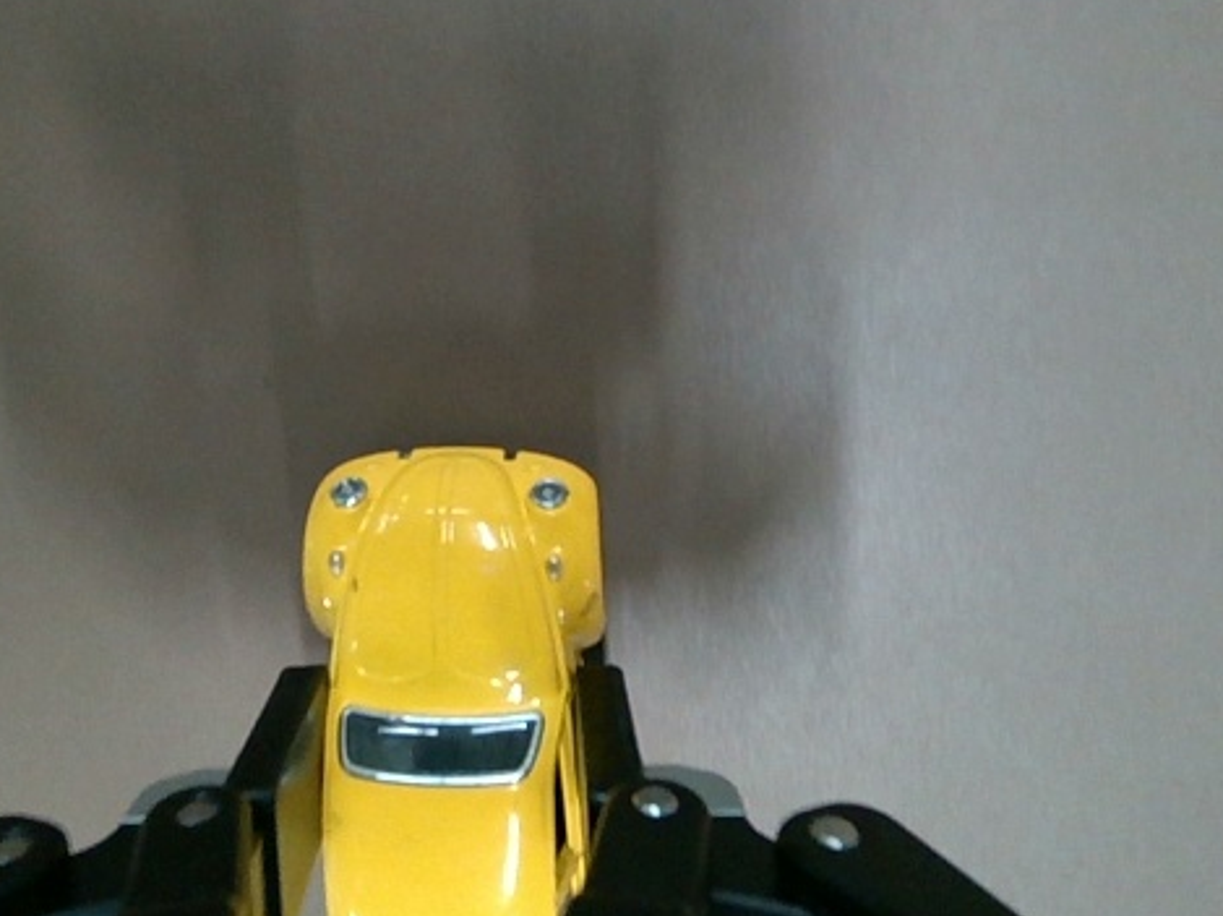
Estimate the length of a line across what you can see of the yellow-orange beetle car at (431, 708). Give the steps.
Physical size ≈ 3.2 cm
Edge pixels: (329, 708), (569, 708)
Size in the image = 569 − 329 = 240 px
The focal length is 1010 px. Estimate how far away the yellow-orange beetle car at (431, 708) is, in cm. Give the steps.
Distance from the camera = focal length × physical size ÷ size in the image = 1010 × 3.2 ÷ 240 = 13.5 cm
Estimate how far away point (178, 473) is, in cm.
18.0
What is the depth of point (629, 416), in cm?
17.0
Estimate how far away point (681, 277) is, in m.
0.165
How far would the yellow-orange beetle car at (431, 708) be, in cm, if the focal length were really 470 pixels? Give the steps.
Distance from the camera = focal length × physical size ÷ size in the image = 470 × 3.2 ÷ 240 = 6.3 cm
